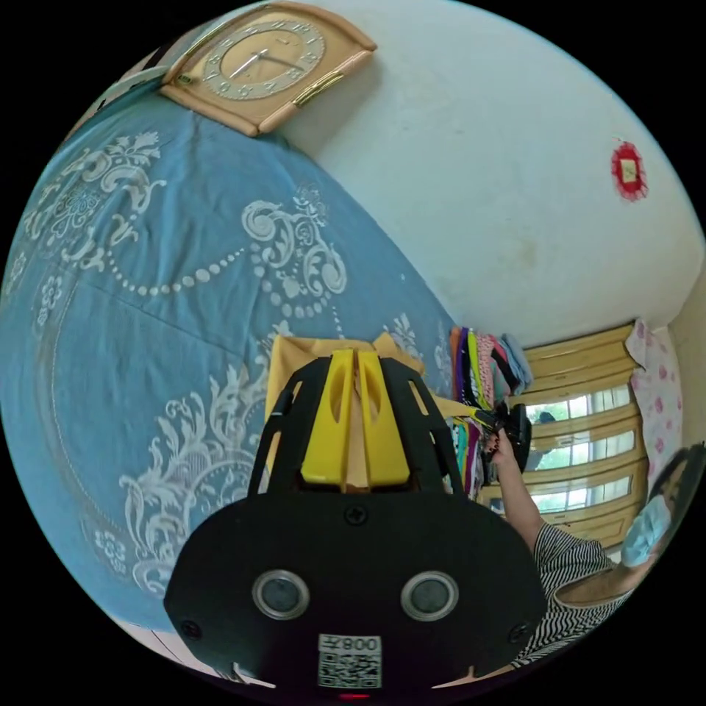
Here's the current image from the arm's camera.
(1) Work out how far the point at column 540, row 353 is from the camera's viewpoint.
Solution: 1268 mm
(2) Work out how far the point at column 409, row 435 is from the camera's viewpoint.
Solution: 74 mm
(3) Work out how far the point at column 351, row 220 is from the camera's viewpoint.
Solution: 470 mm
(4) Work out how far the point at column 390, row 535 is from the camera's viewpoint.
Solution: 42 mm
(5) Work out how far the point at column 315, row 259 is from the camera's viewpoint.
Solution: 355 mm
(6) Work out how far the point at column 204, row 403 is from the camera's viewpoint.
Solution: 186 mm
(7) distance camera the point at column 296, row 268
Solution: 317 mm
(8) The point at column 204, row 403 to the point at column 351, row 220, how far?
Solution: 520 mm
